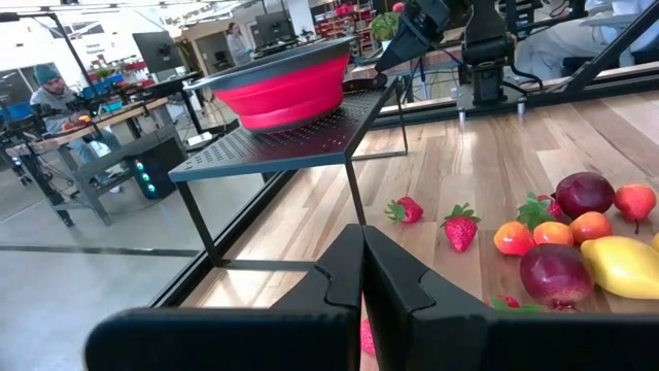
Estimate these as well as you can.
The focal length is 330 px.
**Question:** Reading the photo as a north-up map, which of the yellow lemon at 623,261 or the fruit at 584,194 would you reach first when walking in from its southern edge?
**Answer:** The yellow lemon

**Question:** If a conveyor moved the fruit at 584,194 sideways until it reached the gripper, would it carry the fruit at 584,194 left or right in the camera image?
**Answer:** Left

